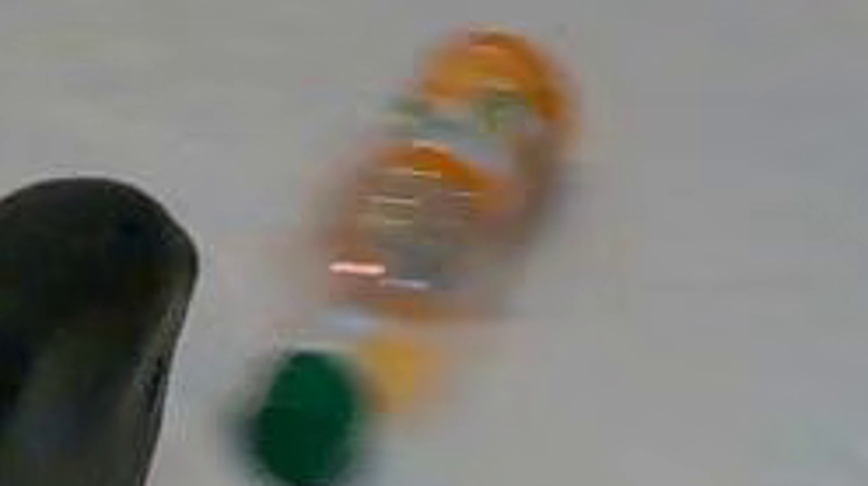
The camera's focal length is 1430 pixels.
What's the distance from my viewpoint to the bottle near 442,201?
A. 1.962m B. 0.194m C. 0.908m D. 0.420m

D

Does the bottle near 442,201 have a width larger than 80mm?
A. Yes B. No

B

